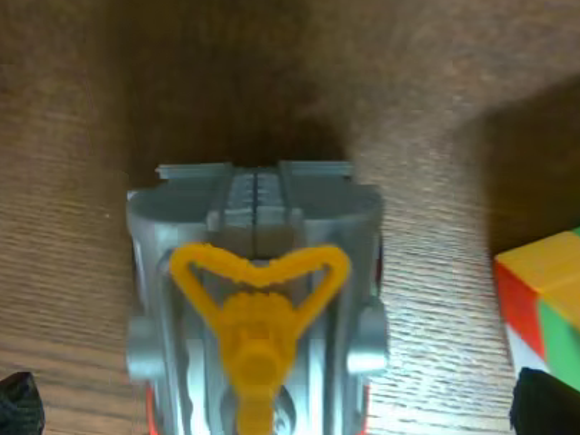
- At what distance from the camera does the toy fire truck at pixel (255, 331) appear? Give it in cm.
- ~6.9 cm
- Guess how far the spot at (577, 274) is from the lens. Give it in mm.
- ~129 mm
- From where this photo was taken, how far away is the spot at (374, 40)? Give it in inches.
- ~5.1 in
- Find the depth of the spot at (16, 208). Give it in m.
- ~0.136 m
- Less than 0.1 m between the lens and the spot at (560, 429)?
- yes
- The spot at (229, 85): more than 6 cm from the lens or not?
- yes
